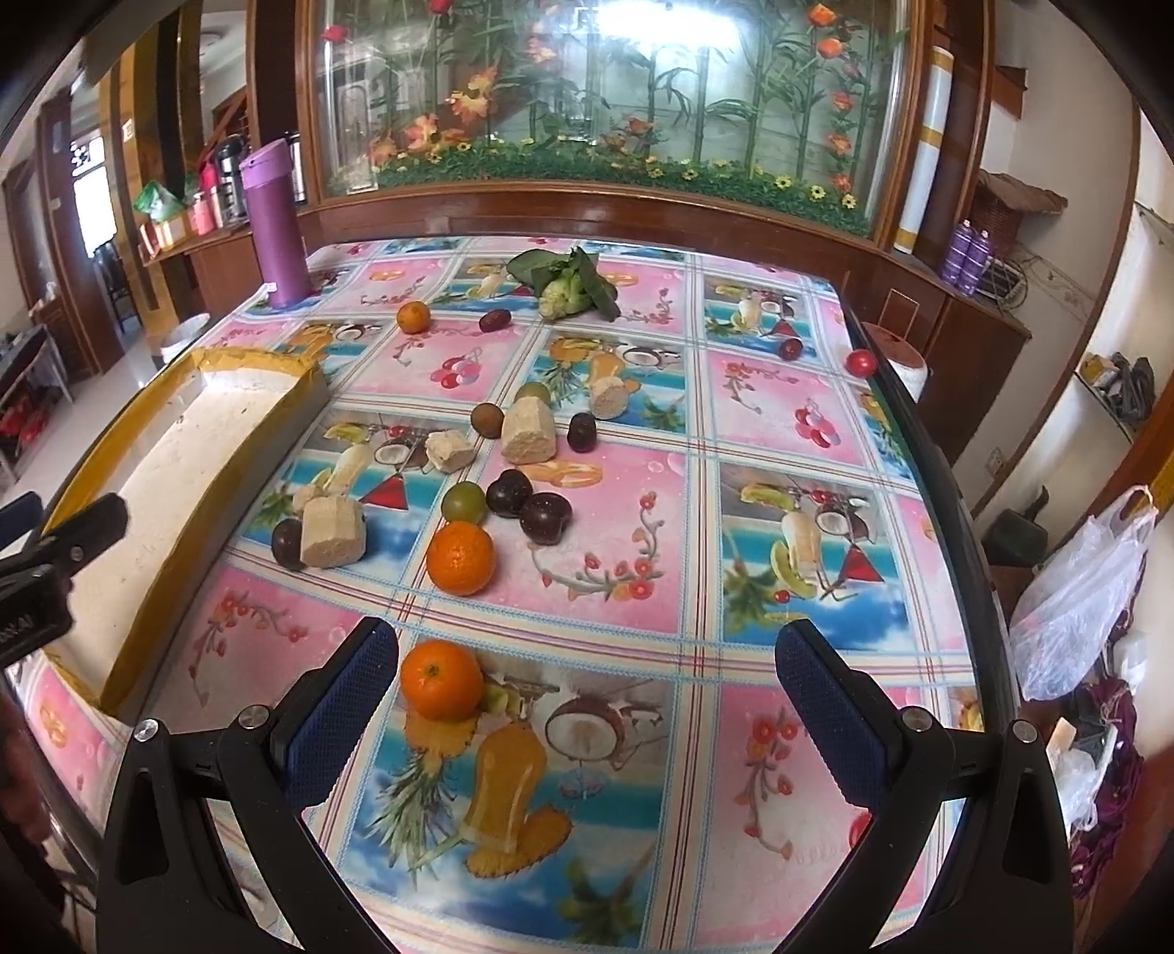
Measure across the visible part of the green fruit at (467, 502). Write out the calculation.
Real span ≈ 2.5 cm
Opposite edges: (442, 499), (487, 505)
Span in the image = √((487 - 442)² + (505 - 499)²) = 45 px
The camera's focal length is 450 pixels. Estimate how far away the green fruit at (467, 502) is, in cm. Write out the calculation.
Depth = focal length · real span / span in the image = 450 · 2.5 / 45 = 25.0 cm
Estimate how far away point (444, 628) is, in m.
0.202
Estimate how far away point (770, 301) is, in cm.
44.7
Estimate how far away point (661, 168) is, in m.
1.005
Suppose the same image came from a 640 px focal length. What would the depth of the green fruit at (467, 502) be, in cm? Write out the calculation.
Depth = focal length · real span / span in the image = 640 · 2.5 / 45 = 35.6 cm
